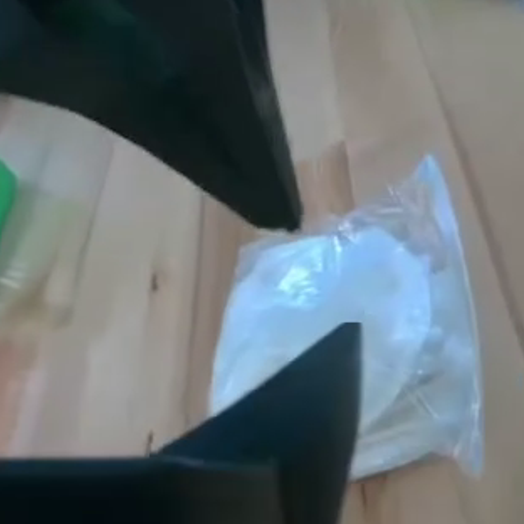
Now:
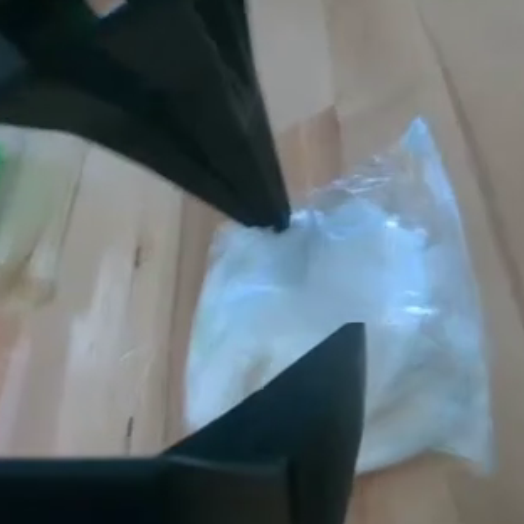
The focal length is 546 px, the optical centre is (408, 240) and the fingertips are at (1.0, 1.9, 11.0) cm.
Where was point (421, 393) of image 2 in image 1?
[424, 402]
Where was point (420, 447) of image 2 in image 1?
[425, 451]
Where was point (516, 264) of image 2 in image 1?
[512, 287]
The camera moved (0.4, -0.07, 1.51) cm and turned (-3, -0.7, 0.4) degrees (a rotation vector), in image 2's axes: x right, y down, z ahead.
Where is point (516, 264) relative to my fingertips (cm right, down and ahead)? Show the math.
Match in image 1: (512, 287)
Lens distortion: small
Without the rotation = (512, 287) rotated by (3, 0.7, -0.4) degrees = (519, 258)
Disparity in y = 258 − 264 = -6 px, too small to triangulate
Estimated depth ≈ 14.6 cm
Right of the camera = (x − centre x) × depth ÷ focal length = (516 − 408) × 14.6 ÷ 546 = 2.9 cm
Down from the camera = (y − centre y) × depth ÷ focal length = (264 − 240) × 14.6 ÷ 546 = 0.6 cm
Offset = (right, down, depth) − fingertips = (2.9, 0.6, 14.6) − (1.0, 1.9, 11.0) = (1.9, -1.3, 3.6) cm
If I closed now, would that point be between the fingertips? no
